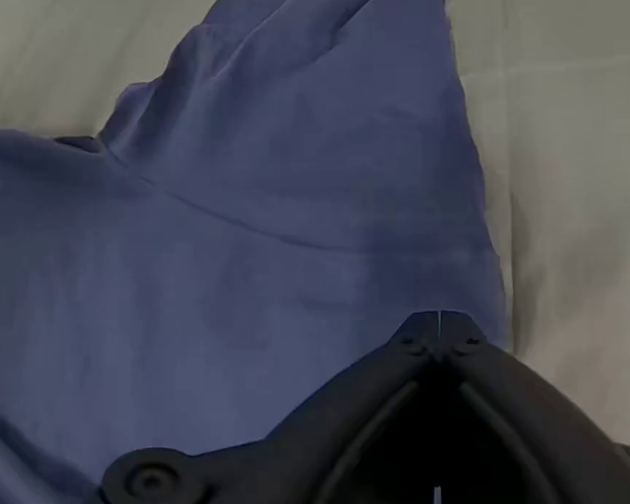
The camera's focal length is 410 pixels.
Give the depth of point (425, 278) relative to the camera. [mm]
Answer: 161
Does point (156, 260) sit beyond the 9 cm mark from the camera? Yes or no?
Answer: Yes.
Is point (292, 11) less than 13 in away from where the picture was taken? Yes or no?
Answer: Yes.
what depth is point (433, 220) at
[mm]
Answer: 168
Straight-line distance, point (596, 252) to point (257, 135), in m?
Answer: 0.168
